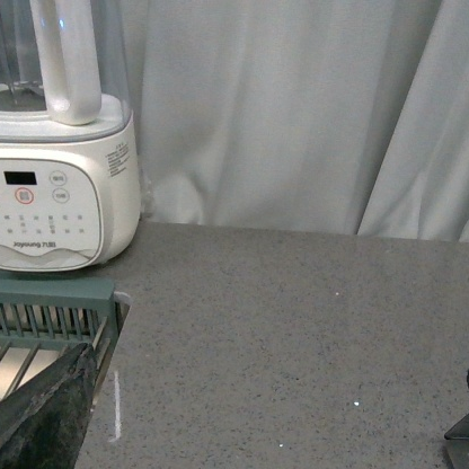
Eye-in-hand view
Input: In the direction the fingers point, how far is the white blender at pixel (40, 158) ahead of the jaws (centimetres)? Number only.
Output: 36.2
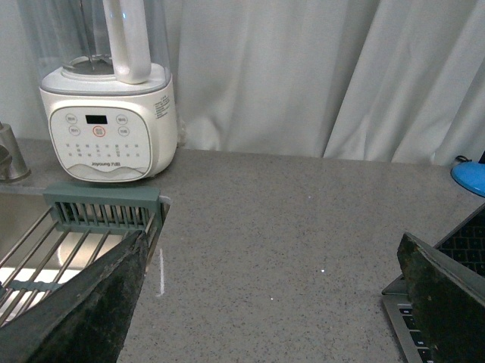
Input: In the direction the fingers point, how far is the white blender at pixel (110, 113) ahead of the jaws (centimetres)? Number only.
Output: 36.2
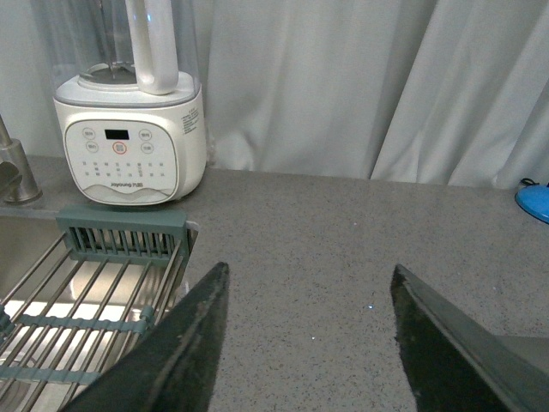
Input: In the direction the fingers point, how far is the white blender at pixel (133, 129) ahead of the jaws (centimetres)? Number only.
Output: 36.7
